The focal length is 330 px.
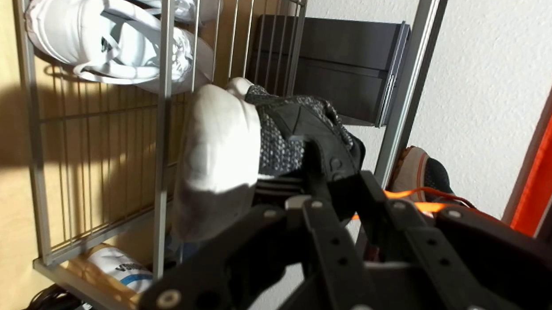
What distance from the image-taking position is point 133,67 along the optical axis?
1.326 ft

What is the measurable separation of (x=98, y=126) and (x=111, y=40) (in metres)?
0.16

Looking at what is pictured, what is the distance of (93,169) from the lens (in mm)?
508

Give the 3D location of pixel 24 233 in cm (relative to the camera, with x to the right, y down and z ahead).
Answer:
(-33.3, 10.4, 43.6)

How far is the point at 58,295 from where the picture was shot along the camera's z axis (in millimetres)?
490

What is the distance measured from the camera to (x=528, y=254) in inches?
3.81

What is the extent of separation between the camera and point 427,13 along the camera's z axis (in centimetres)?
19.4

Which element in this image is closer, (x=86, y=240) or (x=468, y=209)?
(x=468, y=209)

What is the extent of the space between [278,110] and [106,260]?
0.47 meters

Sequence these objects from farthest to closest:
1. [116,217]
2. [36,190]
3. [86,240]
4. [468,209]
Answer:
[116,217] → [86,240] → [36,190] → [468,209]

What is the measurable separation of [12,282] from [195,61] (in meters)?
0.40

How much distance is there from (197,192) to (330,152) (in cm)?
6.6

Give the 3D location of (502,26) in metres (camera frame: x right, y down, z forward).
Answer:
(0.491, -0.279, 0.703)

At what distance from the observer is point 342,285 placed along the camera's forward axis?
77mm

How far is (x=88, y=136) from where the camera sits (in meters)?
0.48

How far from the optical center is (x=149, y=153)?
607 mm

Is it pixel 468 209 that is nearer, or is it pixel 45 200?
pixel 468 209

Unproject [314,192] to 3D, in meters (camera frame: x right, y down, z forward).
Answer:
(0.017, 0.016, 0.143)

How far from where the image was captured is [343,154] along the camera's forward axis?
6.39 inches

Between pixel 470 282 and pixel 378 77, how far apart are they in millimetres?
664

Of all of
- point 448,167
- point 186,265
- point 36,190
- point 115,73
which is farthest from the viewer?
point 448,167

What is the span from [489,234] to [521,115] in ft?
2.56
